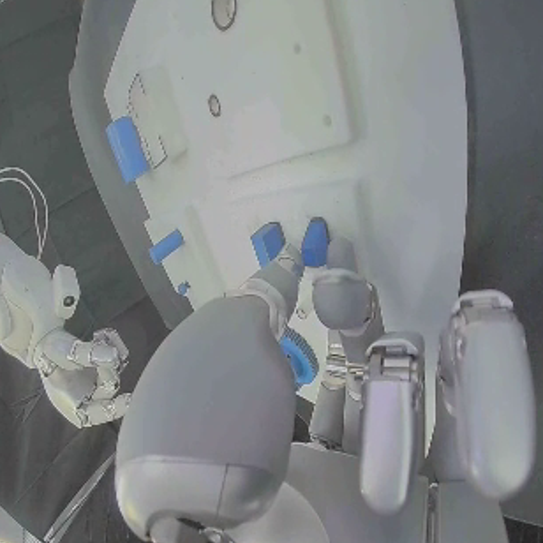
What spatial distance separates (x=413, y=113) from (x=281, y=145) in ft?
0.228

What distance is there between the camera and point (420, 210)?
0.097m

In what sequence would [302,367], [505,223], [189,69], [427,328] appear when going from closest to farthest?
[505,223], [427,328], [189,69], [302,367]

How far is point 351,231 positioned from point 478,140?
72 mm

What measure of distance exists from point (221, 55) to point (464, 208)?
15.0cm

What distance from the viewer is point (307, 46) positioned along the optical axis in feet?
0.304

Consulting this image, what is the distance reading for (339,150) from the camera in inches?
4.45

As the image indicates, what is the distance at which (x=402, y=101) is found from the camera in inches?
3.26

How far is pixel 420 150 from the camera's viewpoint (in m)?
0.086

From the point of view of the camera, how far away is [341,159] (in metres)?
0.115

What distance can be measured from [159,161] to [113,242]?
1.074 metres

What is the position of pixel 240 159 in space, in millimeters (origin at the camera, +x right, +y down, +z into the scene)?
(-21, -60, 154)

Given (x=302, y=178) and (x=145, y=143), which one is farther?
(x=145, y=143)

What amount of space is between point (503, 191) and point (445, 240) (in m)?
0.034

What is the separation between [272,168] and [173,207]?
0.547 feet

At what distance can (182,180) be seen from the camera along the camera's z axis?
231 mm

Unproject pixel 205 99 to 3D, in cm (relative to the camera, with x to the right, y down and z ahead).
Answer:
(-4.9, -9.8, 15.5)

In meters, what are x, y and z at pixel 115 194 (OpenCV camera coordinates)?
(-0.351, -0.145, 0.475)

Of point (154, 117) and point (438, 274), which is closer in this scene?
point (438, 274)

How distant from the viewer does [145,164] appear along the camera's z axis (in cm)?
26.2

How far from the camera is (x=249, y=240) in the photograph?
0.192 meters

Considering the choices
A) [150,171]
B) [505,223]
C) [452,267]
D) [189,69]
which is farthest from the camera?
[150,171]

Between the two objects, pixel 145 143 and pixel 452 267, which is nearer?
pixel 452 267
